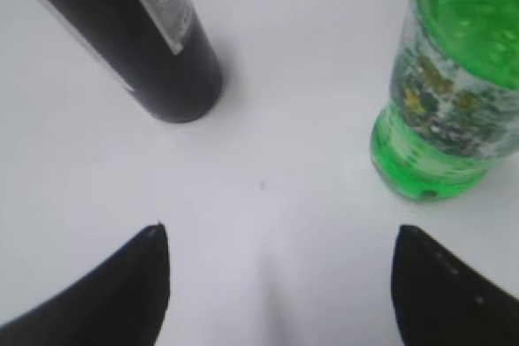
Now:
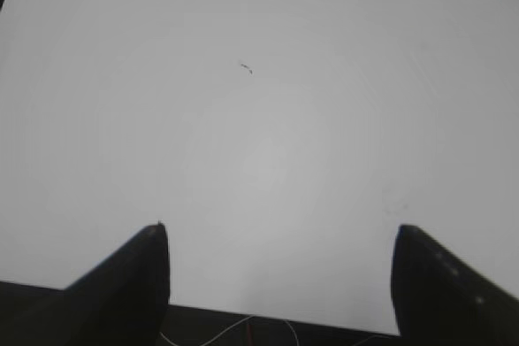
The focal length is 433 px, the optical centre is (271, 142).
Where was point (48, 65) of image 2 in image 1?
out of view
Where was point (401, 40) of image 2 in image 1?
out of view
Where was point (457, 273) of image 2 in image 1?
on the gripper
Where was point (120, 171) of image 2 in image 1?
out of view
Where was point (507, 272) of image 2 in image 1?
out of view
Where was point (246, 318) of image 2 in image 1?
out of view
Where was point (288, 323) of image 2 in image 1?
out of view
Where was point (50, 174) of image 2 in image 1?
out of view
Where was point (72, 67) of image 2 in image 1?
out of view
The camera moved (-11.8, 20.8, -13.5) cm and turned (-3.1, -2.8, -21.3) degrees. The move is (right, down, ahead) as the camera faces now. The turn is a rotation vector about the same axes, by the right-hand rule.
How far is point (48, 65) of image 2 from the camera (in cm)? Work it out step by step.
In image 1: out of view, so can't triangulate
Estimated depth ≈ 33.7 cm
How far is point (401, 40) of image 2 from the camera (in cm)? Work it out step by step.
In image 1: out of view, so can't triangulate
Estimated depth ≈ 33.9 cm
